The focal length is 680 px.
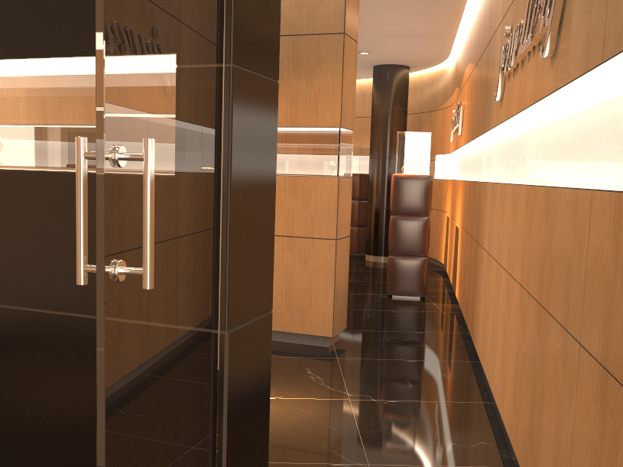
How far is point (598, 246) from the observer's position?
2121 mm

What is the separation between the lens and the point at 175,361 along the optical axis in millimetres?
1833

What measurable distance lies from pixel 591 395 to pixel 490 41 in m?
4.11

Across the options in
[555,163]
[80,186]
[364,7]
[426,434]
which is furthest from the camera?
[364,7]

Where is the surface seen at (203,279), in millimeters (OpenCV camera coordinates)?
(-329, 140, 2061)

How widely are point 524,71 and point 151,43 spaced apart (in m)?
2.71

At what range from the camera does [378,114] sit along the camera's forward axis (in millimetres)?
11460

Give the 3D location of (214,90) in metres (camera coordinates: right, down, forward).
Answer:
(-0.30, -0.44, 2.09)

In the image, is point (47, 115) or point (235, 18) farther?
point (47, 115)

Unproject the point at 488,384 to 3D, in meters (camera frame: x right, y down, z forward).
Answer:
(1.28, 1.09, 4.90)

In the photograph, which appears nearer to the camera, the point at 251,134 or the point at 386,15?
the point at 251,134

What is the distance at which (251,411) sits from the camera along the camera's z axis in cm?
249

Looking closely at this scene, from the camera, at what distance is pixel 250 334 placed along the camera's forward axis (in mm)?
2442

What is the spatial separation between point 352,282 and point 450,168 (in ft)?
8.35

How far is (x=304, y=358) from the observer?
539 centimetres

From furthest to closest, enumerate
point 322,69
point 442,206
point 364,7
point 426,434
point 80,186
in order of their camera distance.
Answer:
point 442,206 > point 364,7 > point 322,69 > point 426,434 > point 80,186

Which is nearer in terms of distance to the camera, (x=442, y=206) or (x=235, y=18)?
(x=235, y=18)

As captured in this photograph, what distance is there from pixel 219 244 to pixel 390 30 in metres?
7.10

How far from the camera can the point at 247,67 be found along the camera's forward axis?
228 centimetres

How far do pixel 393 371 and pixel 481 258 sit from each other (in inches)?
45.9

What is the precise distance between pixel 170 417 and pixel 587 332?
133cm

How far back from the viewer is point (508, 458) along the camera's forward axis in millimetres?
3585

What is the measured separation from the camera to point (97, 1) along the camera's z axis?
1.34m
